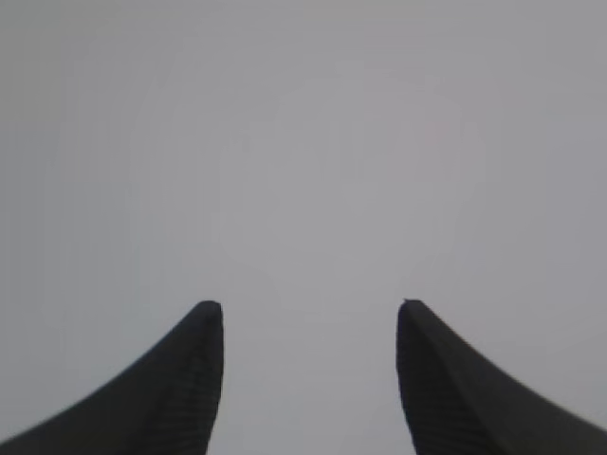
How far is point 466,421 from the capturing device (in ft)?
0.24

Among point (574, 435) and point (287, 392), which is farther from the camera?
point (287, 392)

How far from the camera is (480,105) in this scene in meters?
0.39

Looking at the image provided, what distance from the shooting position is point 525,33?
1.284 ft

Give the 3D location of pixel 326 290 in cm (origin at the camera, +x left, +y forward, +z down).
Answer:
(-1.8, 35.8, 6.0)

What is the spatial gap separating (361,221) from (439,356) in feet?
0.92

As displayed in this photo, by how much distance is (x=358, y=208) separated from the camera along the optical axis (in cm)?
36.8

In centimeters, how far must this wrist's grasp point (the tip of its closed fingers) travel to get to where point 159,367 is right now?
4.5

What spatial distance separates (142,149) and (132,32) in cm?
9.9

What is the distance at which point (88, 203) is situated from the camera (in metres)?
0.37

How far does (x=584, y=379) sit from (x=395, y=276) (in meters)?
0.15

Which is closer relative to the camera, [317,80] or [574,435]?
[574,435]

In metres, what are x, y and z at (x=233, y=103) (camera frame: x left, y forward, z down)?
(0.057, 0.380, -0.088)

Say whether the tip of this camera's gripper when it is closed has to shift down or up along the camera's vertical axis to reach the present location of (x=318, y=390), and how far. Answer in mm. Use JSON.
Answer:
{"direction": "down", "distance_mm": 100}

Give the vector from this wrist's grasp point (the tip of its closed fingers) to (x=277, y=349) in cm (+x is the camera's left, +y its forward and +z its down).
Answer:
(2.2, 23.2, 7.2)

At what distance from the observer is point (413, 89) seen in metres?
0.38

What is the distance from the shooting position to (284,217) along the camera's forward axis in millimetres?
367

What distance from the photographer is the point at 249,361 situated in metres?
0.35

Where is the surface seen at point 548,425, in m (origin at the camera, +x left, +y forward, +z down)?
(-0.035, 0.067, 0.030)

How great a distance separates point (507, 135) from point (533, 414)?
352mm

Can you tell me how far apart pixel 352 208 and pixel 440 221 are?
71 mm

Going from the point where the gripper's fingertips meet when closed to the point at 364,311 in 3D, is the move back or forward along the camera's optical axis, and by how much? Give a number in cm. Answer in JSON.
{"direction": "forward", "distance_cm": 23.4}

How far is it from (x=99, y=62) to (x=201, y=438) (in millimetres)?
363

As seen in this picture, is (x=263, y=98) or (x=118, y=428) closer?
(x=118, y=428)

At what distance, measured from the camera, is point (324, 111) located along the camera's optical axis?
376 mm
